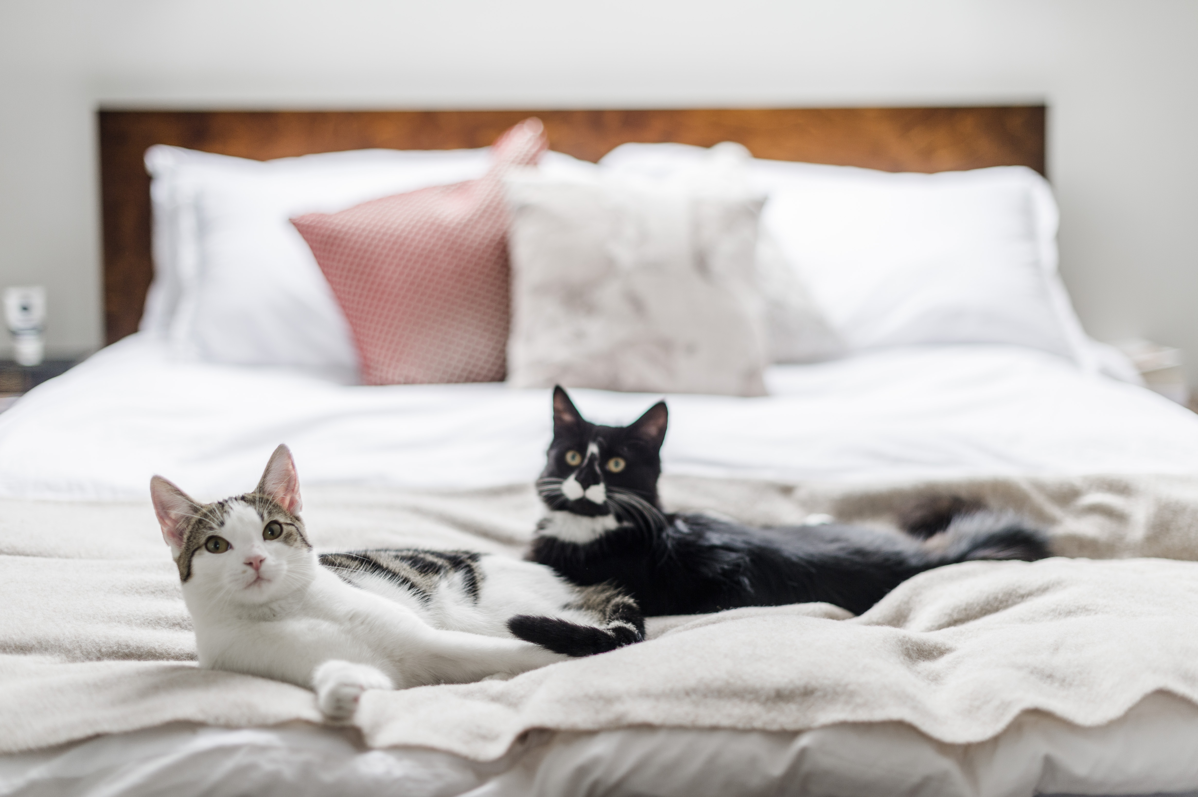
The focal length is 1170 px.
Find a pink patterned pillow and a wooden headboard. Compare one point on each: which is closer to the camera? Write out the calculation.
Pink patterned pillow: pixel (428, 272), depth ≈ 157.7 cm
Wooden headboard: pixel (567, 134), depth ≈ 206.5 cm
Comparison: 157.7 < 206.5
Answer: pink patterned pillow
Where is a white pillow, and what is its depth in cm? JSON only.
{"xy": [913, 249], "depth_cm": 174.6}
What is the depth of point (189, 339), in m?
1.665
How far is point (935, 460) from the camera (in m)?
1.242
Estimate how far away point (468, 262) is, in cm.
159.1
